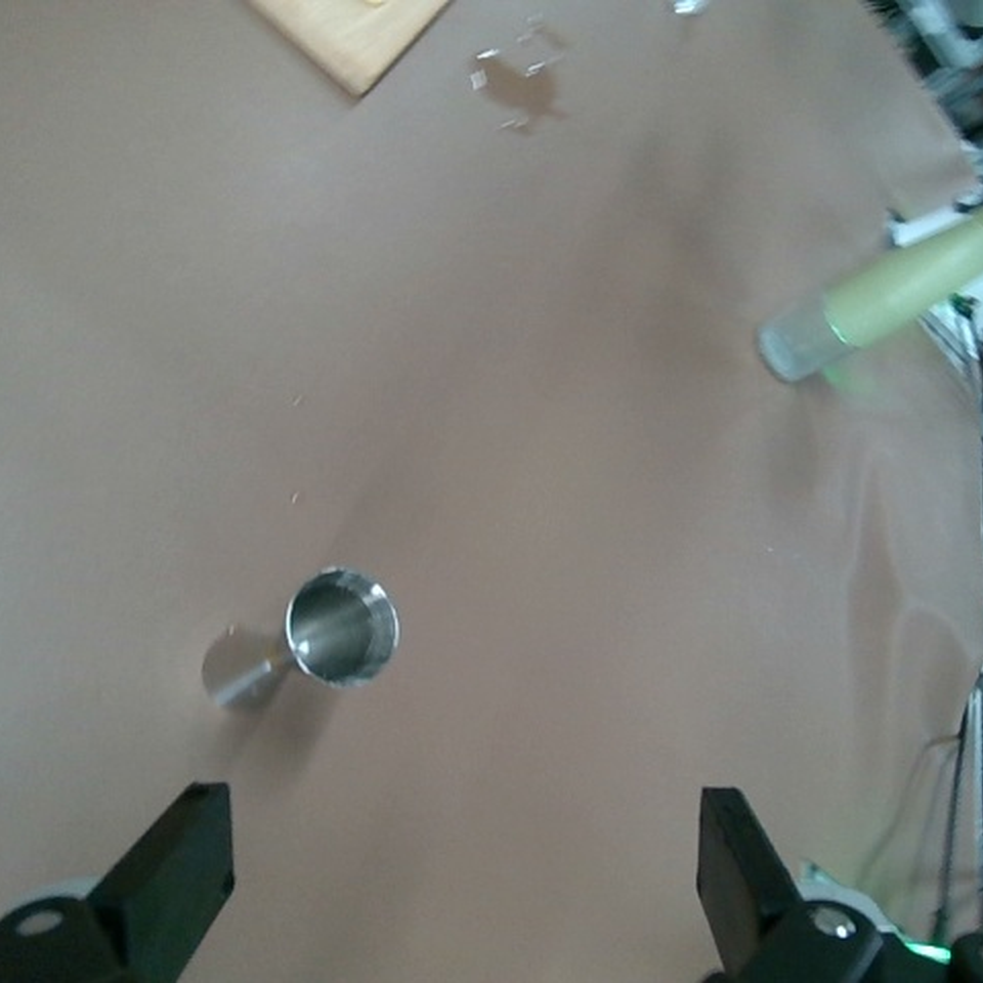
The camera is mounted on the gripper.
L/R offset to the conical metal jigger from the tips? Left: 5.7 cm
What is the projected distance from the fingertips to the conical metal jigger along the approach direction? 15.8 cm
